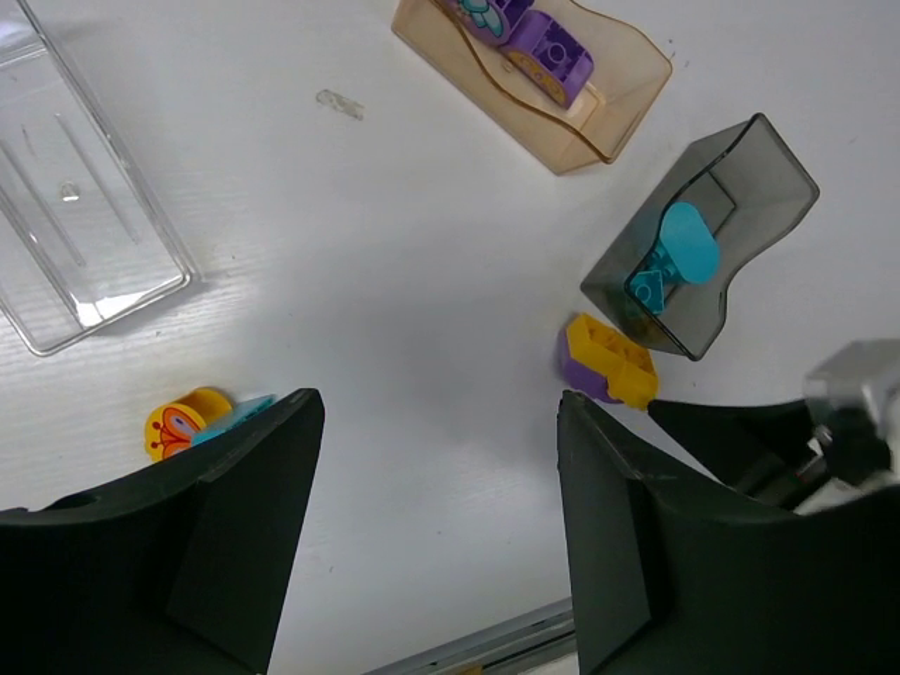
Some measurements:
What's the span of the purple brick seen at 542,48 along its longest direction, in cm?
Probably 5.9 cm.

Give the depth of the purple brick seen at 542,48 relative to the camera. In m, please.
Roughly 0.362 m.

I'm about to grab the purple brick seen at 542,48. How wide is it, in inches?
roughly 1.5 in

